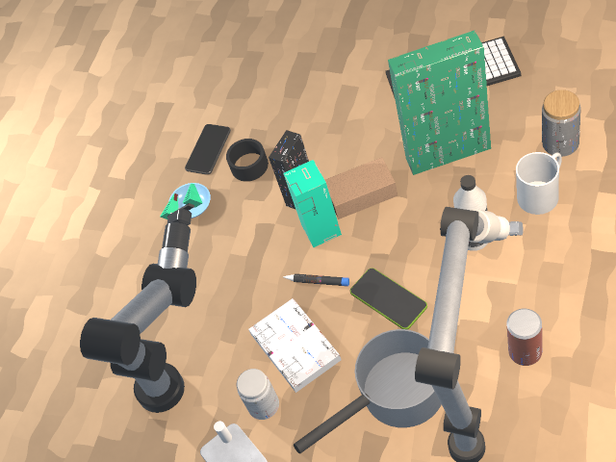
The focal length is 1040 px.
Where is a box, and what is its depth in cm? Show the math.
Position in the image: (442, 101)
Endpoints: (398, 110), (486, 94)
Size in the image = √((486 - 398)² + (110 - 94)²) = 89 px
Real size ≈ 19.7 cm
Depth = focal length × real size / size in the image = 1040 × 19.7 / 89 = 230.2 cm
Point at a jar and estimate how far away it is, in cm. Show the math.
Position in the image: (560, 122)
Endpoints: (561, 89), (561, 153)
Size in the image = 153 - 89 = 64 px
Real size ≈ 14.4 cm
Depth = focal length × real size / size in the image = 1040 × 14.4 / 64 = 234.0 cm
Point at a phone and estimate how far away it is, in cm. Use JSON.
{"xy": [207, 149], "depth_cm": 250.9}
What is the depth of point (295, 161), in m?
2.267
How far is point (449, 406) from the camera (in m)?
1.699
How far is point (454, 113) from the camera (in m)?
2.224
